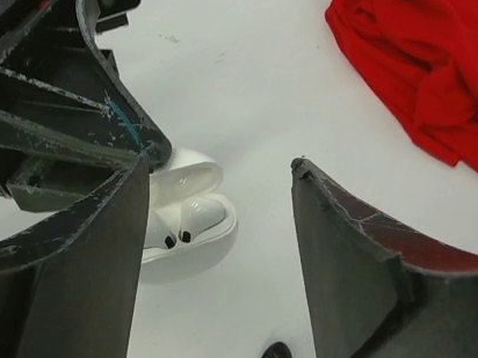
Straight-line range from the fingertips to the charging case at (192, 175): 2.3cm.
